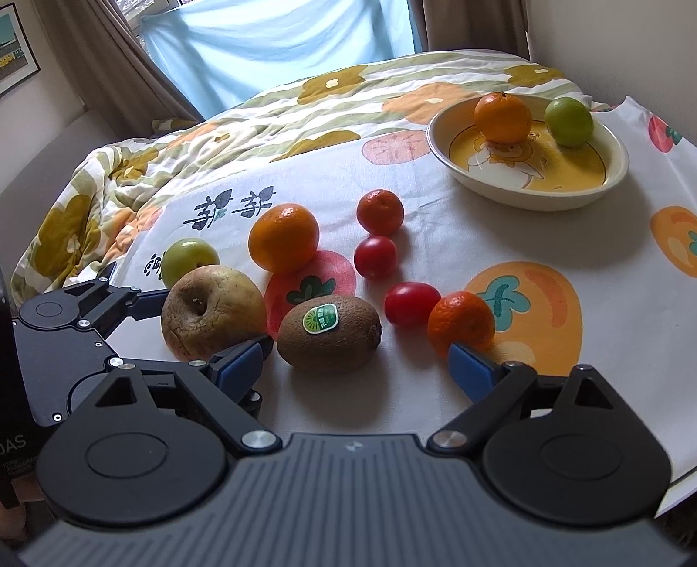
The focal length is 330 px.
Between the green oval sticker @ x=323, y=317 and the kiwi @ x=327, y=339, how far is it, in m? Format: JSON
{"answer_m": 0.013}

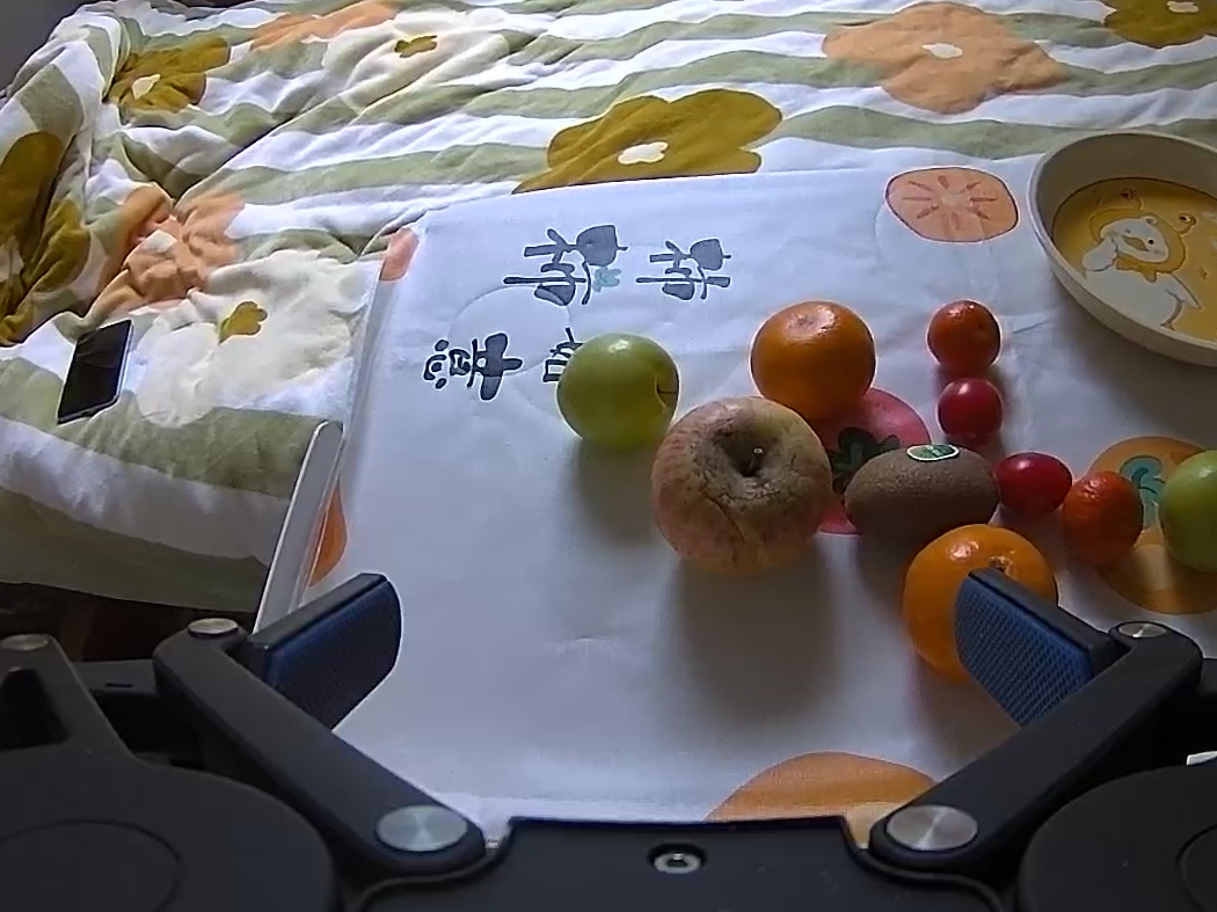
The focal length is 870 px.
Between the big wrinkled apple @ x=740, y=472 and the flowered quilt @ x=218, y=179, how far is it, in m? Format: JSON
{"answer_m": 0.966}

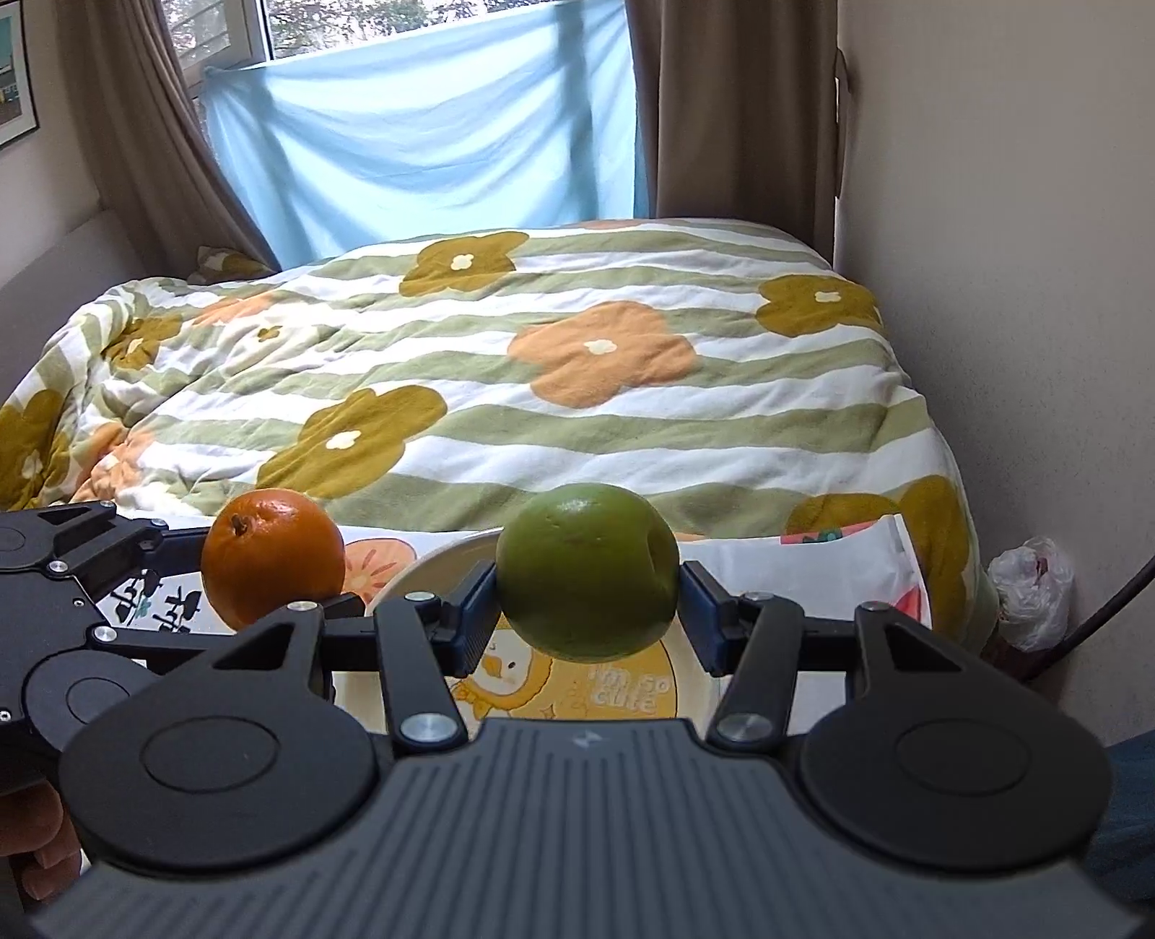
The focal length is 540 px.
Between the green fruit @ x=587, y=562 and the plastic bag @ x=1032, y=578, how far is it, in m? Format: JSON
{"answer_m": 0.749}

